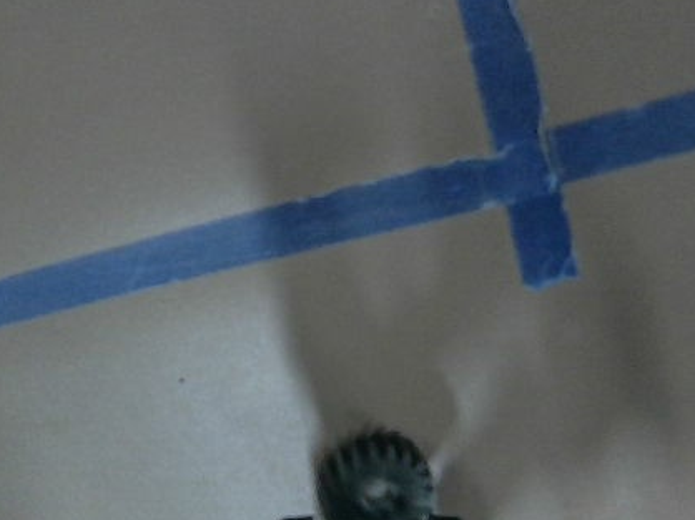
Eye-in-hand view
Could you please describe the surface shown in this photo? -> It is a plain, smooth, greyish-beige surface with soft shadows across it.
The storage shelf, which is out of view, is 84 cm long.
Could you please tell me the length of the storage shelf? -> 84 cm
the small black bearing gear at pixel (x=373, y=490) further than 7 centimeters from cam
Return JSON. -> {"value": true}
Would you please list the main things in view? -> Blue tape strips and a dark, ridged round object.
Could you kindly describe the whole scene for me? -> Strips of blue tape cross towards the upper right of a plain greyish-beige surface. A dark, round object with ridged, tooth-like edges is partly visible at the bottom of the view. The lighting is dim, and soft shadows fall across the surface.
